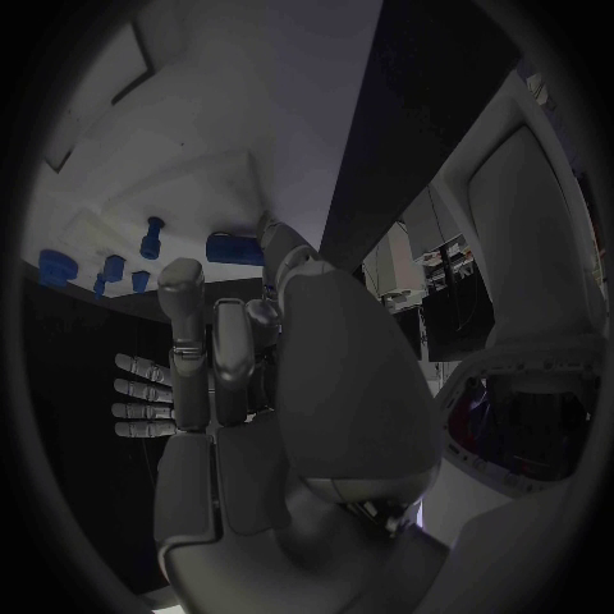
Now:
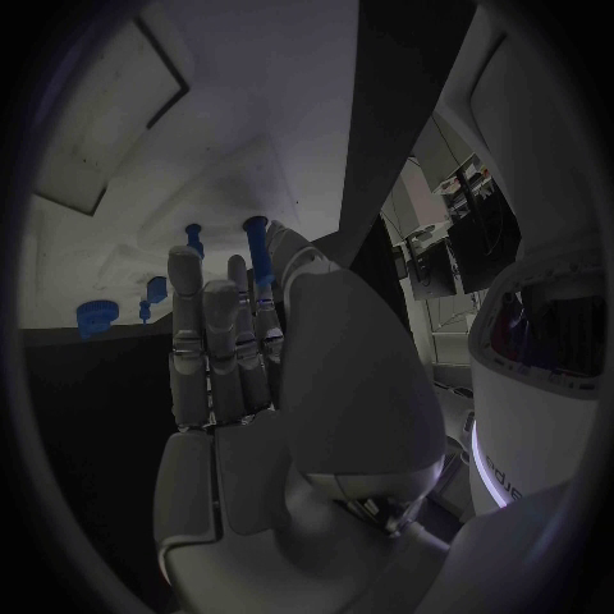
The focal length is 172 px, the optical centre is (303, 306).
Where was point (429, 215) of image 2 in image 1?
[407, 280]
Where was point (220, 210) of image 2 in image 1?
[186, 213]
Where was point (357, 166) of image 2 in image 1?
[341, 215]
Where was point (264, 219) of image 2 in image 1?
[229, 236]
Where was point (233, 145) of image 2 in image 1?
[209, 149]
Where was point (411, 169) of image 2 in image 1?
[398, 232]
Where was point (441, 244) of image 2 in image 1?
[414, 311]
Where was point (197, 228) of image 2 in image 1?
[160, 223]
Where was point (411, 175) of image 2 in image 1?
[396, 238]
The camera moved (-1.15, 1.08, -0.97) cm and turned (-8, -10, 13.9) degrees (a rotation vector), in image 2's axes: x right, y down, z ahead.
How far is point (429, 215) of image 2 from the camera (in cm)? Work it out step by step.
In image 1: (407, 280)
Lens distortion: too large to triangulate
Depth by eye ≈ 113.6 cm
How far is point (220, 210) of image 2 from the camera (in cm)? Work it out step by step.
In image 1: (186, 213)
Lens distortion: too large to triangulate
Depth by eye ≈ 10.5 cm
